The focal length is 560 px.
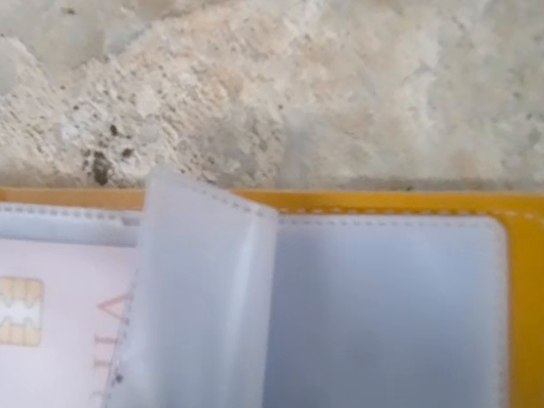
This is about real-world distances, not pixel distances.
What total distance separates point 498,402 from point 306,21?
73mm

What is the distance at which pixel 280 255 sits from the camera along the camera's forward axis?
0.101 m

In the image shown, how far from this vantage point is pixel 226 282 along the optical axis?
0.318 feet

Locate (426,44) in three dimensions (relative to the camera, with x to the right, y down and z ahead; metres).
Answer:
(0.028, -0.028, 0.108)

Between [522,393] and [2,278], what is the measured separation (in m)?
0.095

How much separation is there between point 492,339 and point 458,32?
0.171 feet

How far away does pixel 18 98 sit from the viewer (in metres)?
0.105

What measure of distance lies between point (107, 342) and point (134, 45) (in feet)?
0.174

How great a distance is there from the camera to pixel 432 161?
4.25 inches

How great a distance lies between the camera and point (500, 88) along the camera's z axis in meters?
0.109

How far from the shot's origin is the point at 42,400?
9.6 centimetres

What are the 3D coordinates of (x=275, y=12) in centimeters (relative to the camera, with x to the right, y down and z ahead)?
(0.0, -3.4, 10.7)

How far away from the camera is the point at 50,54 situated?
0.347ft

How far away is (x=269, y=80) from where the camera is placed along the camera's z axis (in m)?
0.107

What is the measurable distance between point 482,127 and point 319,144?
0.030 meters

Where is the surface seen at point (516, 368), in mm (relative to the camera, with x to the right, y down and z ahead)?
(42, 27, 104)

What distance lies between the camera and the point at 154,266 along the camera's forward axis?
0.321 feet

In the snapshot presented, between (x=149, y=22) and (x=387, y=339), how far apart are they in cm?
7.1
